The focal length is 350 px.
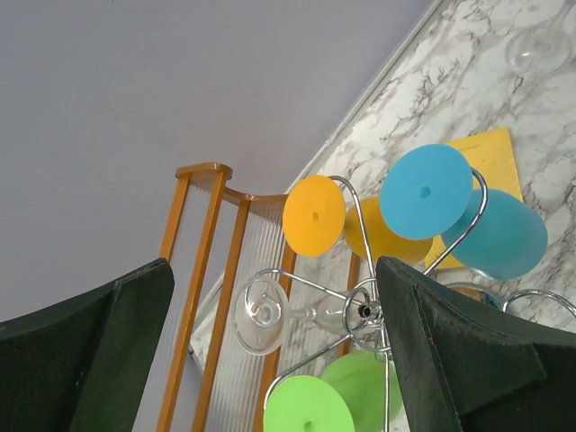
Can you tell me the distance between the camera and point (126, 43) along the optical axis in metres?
0.484

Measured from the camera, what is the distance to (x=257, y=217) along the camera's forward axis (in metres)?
0.676

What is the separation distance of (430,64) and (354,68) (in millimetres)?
148

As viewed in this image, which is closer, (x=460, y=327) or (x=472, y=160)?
(x=460, y=327)

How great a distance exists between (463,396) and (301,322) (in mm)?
629

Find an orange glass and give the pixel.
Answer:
(314, 216)

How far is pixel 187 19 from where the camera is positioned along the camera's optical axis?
508 millimetres

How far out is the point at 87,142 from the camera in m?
0.528

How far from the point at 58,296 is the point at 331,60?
26.80 inches

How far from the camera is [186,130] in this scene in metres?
0.605

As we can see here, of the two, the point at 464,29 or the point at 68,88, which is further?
the point at 464,29

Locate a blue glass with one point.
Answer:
(426,191)

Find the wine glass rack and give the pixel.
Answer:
(364, 312)

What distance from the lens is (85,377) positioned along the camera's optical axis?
0.085m

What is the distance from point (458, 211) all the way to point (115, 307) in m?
0.219

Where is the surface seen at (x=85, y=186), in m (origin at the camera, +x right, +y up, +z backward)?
(-0.331, 0.055, -0.563)

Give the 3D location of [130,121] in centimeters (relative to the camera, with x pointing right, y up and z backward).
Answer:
(-25.0, 15.5, -54.4)

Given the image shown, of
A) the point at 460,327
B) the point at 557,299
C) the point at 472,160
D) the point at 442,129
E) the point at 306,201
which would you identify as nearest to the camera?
the point at 460,327

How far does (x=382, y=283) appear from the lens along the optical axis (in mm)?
143

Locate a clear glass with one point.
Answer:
(261, 315)

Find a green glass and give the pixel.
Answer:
[309,409]

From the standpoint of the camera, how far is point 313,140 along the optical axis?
77.8 cm
